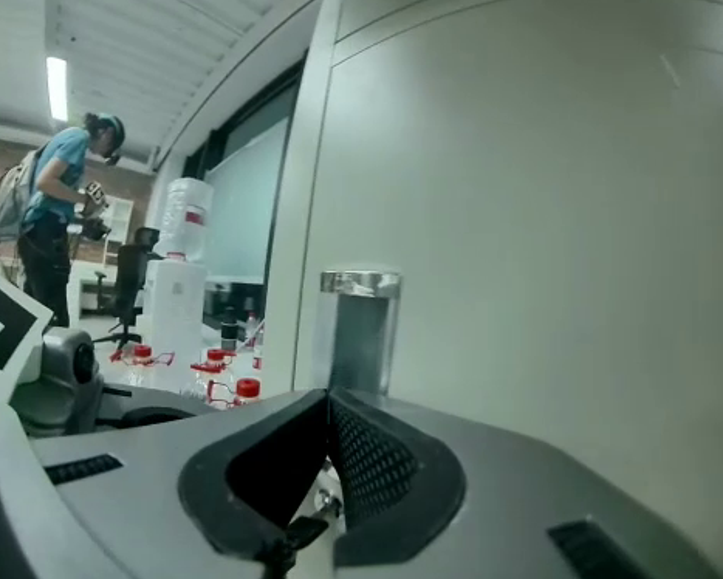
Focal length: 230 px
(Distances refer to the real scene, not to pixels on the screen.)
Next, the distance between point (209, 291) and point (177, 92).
Approx. 2.43 m.
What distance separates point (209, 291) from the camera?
Approx. 2.03 m.
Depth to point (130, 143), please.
Approx. 2.32 m.
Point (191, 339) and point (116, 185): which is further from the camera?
Point (116, 185).
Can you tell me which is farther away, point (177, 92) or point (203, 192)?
Point (177, 92).
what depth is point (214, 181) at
Approx. 2.07 m.
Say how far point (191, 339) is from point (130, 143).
Approx. 4.02 m.
